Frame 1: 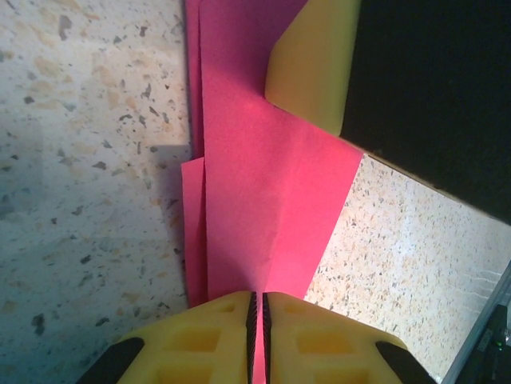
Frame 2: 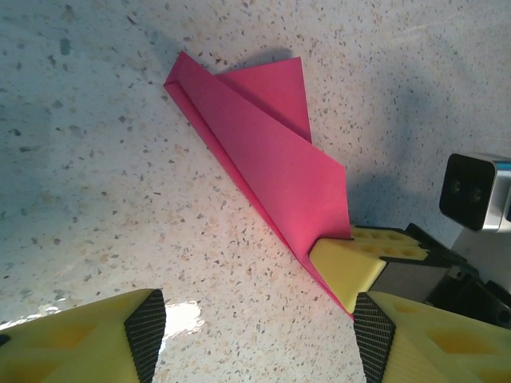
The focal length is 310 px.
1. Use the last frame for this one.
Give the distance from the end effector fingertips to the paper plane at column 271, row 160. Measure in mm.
79 millimetres
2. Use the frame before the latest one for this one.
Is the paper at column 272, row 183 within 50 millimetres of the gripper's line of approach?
yes
